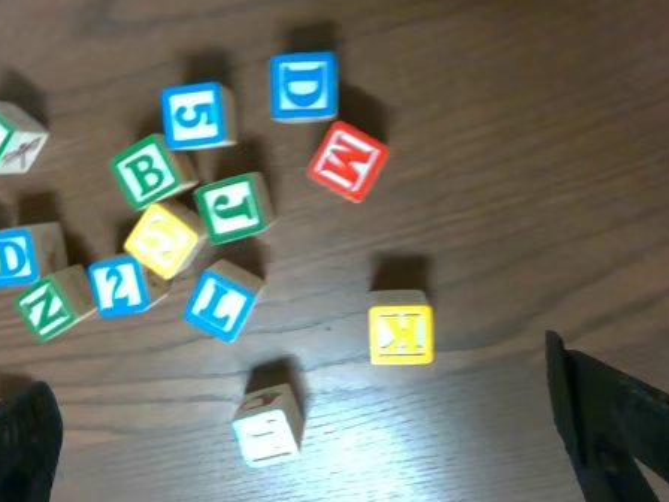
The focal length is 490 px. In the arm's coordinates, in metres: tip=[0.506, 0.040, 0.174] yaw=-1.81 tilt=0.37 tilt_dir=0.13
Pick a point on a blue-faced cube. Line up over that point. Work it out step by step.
Blue-faced cube: at (302, 70)
Where the gripper would land: (334, 266)
Offset right in the image: about -0.015 m
Offset up in the image: about 0.099 m
Image right, in the arm's axes = (cos(yaw), sin(yaw)) = (cos(-1.81), sin(-1.81)) = (-0.237, -0.972)
Image up, in the arm's axes = (-sin(yaw), cos(yaw)) = (0.972, -0.237)
Move = offset right * image right + offset up * image up = -0.015 * (-0.237, -0.972) + 0.099 * (0.972, -0.237) = (0.100, -0.009) m
Goal = tip + move = (0.506, 0.040) + (0.100, -0.009) = (0.606, 0.031) m
Distance to move = sqrt(0.100^2 + (-0.009)^2) = 0.100 m
Lined up already (within 0.02 m)? 0.100 >= 0.02, so no
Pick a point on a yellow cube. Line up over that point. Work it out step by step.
Yellow cube: at (166, 239)
Where the gripper would land: (334, 266)
Offset right in the image: about -0.085 m
Offset up in the image: about 0.016 m
Image right, in the arm's axes = (cos(yaw), sin(yaw)) = (cos(-1.81), sin(-1.81)) = (-0.237, -0.972)
Image up, in the arm's axes = (-sin(yaw), cos(yaw)) = (0.972, -0.237)
Move = offset right * image right + offset up * image up = -0.085 * (-0.237, -0.972) + 0.016 * (0.972, -0.237) = (0.036, 0.079) m
Goal = tip + move = (0.506, 0.040) + (0.036, 0.079) = (0.542, 0.119) m
Distance to move = sqrt(0.036^2 + 0.079^2) = 0.087 m
Lined up already (within 0.02 m)? 0.087 >= 0.02, so no
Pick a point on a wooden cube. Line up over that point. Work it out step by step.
Wooden cube: at (269, 420)
Where the gripper would land: (334, 266)
Offset right in the image: about -0.032 m
Offset up in the image: about -0.080 m
Image right, in the arm's axes = (cos(yaw), sin(yaw)) = (cos(-1.81), sin(-1.81)) = (-0.237, -0.972)
Image up, in the arm's axes = (-sin(yaw), cos(yaw)) = (0.972, -0.237)
Move = offset right * image right + offset up * image up = -0.032 * (-0.237, -0.972) + (-0.080) * (0.972, -0.237) = (-0.070, 0.050) m
Goal = tip + move = (0.506, 0.040) + (-0.070, 0.050) = (0.436, 0.090) m
Distance to move = sqrt((-0.070)^2 + 0.050^2) = 0.086 m
Lined up already (within 0.02 m)? 0.086 >= 0.02, so no
